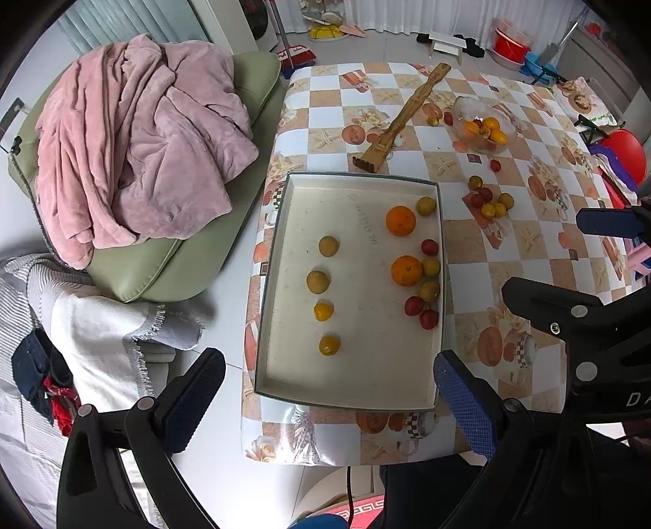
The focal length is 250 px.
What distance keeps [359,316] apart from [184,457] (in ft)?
3.715

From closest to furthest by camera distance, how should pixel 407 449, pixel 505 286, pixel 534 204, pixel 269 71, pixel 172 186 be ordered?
pixel 505 286, pixel 407 449, pixel 534 204, pixel 172 186, pixel 269 71

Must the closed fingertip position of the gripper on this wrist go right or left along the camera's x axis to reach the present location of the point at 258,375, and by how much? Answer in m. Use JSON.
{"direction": "left", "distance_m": 0.080}

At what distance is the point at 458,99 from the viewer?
31.6cm

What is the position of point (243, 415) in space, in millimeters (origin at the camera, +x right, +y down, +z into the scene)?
(-114, 186, 291)

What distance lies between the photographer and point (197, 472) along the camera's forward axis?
757 mm

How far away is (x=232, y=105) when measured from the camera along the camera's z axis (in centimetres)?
46.5

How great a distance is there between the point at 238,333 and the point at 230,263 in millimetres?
280

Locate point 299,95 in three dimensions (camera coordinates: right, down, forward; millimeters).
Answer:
(-60, -383, 423)

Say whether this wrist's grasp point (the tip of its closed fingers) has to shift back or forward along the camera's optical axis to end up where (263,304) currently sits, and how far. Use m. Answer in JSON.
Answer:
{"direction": "forward", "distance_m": 0.150}

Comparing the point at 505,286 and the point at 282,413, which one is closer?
the point at 505,286

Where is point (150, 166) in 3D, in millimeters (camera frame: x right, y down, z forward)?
(-401, -254, 422)

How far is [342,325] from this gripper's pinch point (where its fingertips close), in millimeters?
169

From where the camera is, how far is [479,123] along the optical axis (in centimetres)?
33.6

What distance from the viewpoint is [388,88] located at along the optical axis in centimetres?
40.8

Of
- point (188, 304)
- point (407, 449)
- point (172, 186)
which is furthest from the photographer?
point (188, 304)

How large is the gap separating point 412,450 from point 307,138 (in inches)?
19.60

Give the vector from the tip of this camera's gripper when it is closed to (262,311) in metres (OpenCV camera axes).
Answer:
(-0.074, 0.003, 0.147)

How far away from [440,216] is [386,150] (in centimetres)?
14.7

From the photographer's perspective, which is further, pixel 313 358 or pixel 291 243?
pixel 291 243

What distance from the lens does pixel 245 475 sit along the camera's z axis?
2.445 feet

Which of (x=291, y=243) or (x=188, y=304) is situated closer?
(x=291, y=243)

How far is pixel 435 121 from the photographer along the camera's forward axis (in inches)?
13.92

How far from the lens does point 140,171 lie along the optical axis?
44.3 centimetres

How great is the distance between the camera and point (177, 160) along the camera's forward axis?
1.458 ft

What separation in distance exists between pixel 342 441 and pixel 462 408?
249 mm

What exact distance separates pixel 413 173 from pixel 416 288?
0.599ft
